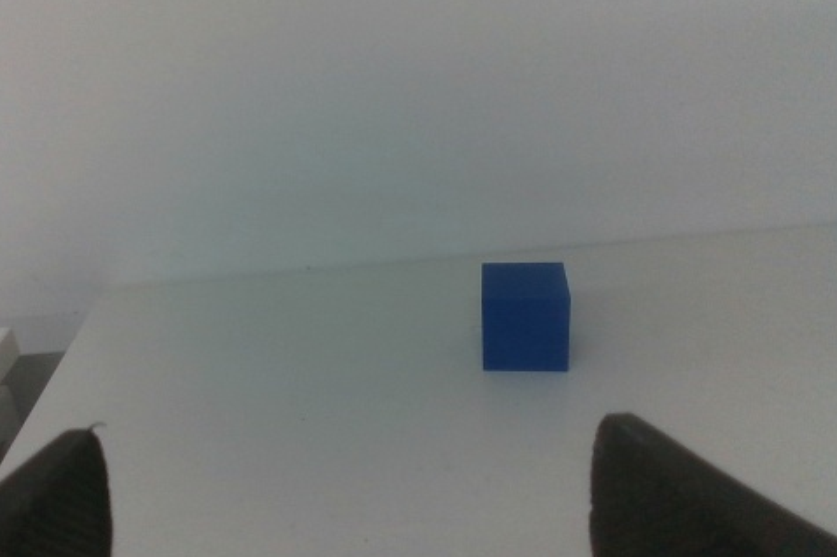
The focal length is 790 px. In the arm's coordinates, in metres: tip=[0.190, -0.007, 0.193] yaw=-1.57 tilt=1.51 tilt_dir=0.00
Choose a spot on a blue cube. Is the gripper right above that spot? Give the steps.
Blue cube: at (526, 316)
Where the gripper would land: below the picture
Error right in the picture ≈ 0.106 m
Error up in the picture ≈ 0.319 m
Picture right, in the arm's axes = (cos(yaw), sin(yaw)) = (cos(-1.57), sin(-1.57)) = (0.001, -1.000)
Picture up, in the arm's axes = (-sin(yaw), cos(yaw)) = (1.000, 0.001)
Move = error right × picture right + error up × picture up = 0.106 × (0.001, -1.000) + 0.319 × (1.000, 0.001) = (0.319, -0.106) m
New position = tip + move = (0.190, -0.007) + (0.319, -0.106) = (0.509, -0.113) m
Length of the move = √(0.319² + (-0.106)²) = 0.336 m
Lined up (within 0.02 m)? 0.336 ≥ 0.02, so no
